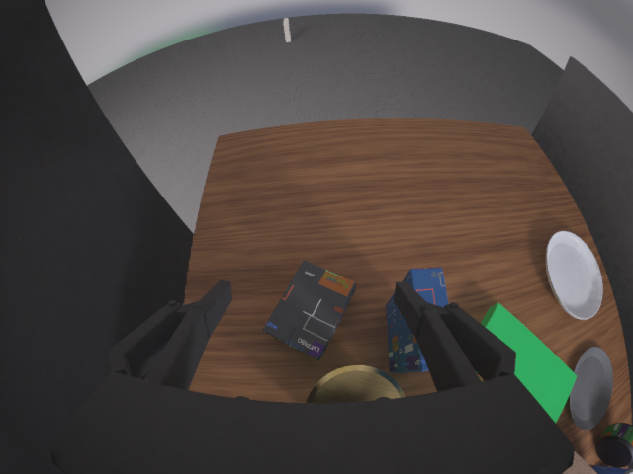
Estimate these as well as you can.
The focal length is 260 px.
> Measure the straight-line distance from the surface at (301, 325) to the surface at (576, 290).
43 centimetres
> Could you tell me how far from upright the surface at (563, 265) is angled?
90°
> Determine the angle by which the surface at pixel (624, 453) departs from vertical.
0°
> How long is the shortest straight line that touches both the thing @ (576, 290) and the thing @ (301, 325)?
29 centimetres
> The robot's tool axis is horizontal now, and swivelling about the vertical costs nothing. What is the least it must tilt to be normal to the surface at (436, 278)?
90°
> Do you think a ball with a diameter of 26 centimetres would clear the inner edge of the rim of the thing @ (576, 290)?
Nope
